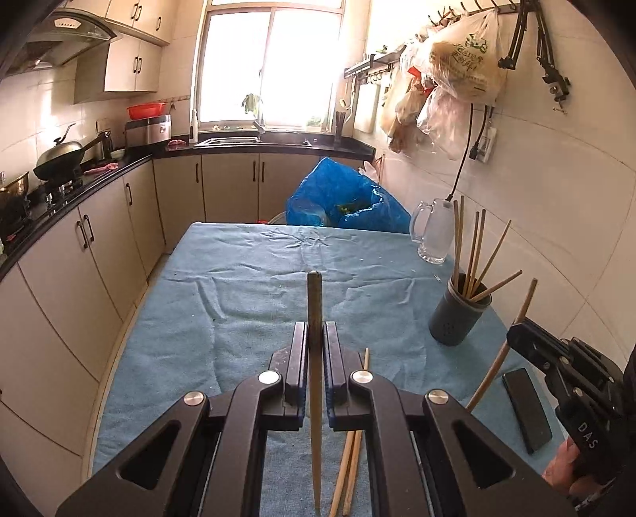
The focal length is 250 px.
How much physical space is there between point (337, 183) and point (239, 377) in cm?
74.1

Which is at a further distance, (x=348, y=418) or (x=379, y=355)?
(x=379, y=355)

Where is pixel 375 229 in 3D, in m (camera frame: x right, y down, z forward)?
(0.184, -0.112, 0.724)

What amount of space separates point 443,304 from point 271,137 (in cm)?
146.1

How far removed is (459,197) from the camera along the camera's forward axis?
0.69 m

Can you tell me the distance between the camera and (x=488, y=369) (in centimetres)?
31.2

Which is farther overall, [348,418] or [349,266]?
[349,266]

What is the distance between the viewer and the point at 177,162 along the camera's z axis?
4.091 ft

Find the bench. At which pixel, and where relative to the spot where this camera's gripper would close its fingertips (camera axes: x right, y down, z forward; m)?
[247, 271], offset (-0.130, -0.026, 0.323)

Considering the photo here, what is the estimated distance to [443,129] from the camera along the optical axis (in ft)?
2.04

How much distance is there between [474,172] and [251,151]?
1.18 meters

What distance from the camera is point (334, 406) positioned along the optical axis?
67 mm

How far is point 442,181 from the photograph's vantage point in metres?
0.78

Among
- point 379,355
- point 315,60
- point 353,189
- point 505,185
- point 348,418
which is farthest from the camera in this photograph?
point 315,60

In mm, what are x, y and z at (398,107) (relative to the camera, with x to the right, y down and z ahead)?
(347, -667, 823)

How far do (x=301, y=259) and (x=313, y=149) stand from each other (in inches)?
43.02

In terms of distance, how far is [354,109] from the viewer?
1.53m

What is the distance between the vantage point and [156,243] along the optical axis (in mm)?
1421
